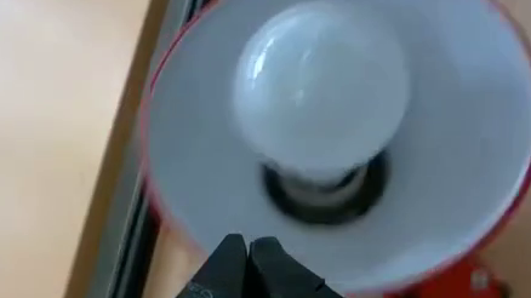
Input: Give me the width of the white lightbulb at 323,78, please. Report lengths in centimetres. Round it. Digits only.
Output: 5
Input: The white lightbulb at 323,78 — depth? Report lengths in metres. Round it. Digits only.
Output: 0.12
